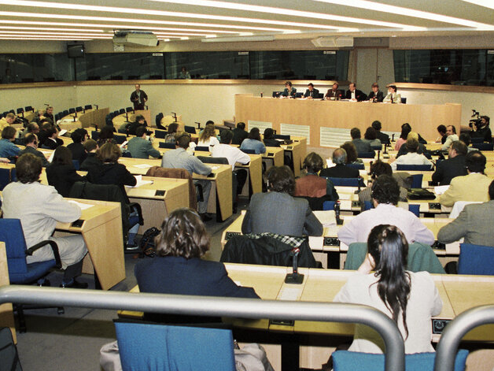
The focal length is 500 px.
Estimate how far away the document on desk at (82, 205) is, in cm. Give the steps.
Opposite edges: (67, 199), (93, 206)
Actual size ≈ 27.8 cm
Apparent size = √((93 − 67)² + (206 − 199)²) = 27 px
Distance from the camera = focal length × actual size / apparent size = 500 × 27.8 / 27 = 514.8 cm
